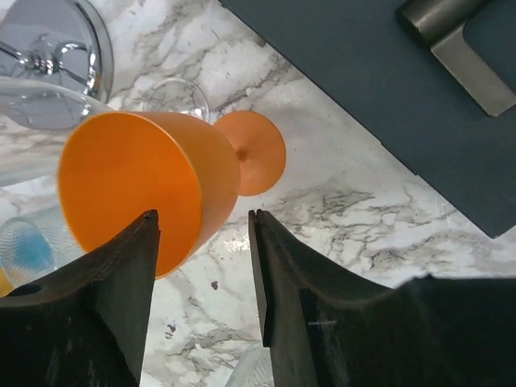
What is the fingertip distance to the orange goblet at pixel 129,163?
about 8.3 centimeters
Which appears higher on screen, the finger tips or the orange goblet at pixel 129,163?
the orange goblet at pixel 129,163
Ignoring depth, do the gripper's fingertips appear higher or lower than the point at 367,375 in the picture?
higher
